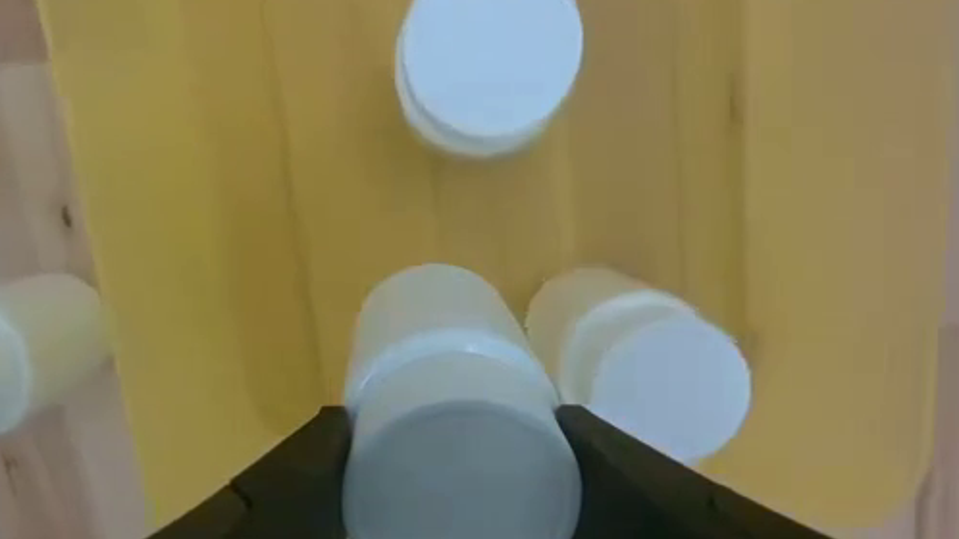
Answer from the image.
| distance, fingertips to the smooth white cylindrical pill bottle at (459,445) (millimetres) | 21 |
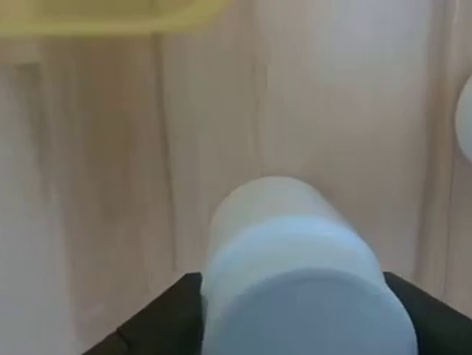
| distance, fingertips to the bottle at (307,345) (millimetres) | 35 |
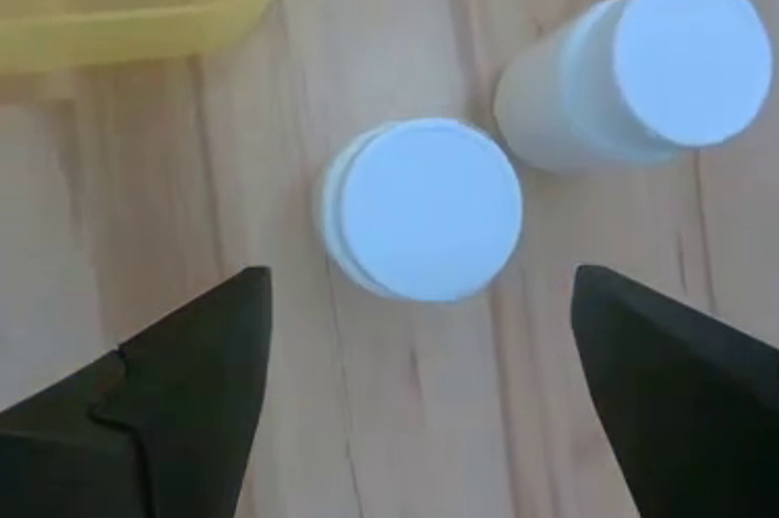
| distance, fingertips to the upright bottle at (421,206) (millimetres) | 23 |
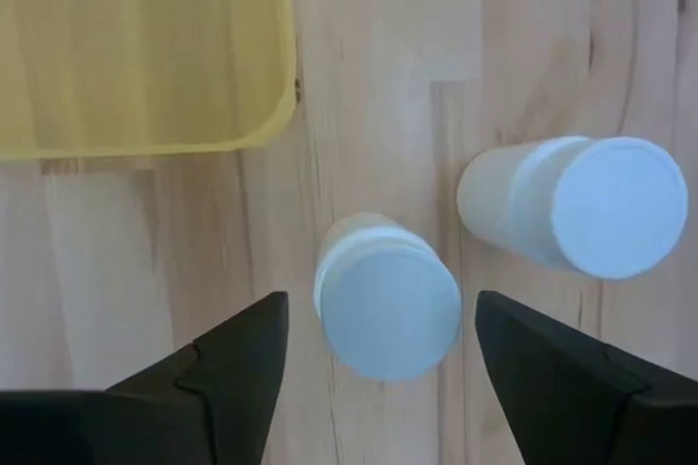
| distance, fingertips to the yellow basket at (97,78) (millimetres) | 140 |
